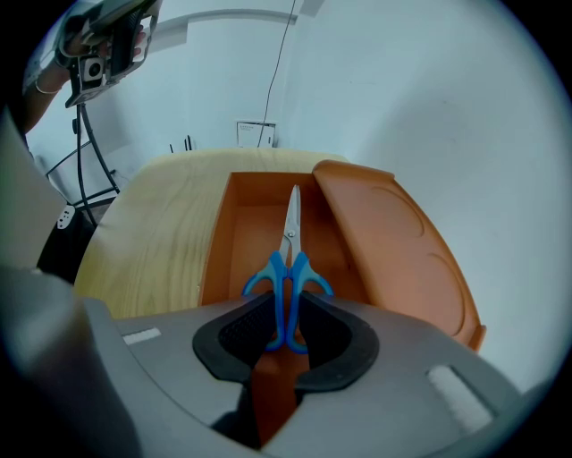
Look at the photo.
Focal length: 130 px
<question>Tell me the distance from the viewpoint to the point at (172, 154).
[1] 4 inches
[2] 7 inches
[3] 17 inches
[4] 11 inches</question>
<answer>[4]</answer>
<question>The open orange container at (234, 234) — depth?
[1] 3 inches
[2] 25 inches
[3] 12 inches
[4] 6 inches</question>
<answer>[4]</answer>
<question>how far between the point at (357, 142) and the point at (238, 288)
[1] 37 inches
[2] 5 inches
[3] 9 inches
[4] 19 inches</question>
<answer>[4]</answer>
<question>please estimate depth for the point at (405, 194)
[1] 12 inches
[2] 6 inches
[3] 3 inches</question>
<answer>[2]</answer>
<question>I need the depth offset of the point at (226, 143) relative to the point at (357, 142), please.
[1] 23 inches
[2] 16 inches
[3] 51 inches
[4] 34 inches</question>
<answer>[1]</answer>
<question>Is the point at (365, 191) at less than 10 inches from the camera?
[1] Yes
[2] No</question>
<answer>[1]</answer>
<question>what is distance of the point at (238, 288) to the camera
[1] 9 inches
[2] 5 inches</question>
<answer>[2]</answer>
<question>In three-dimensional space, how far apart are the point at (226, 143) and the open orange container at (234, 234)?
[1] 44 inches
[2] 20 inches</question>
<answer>[1]</answer>
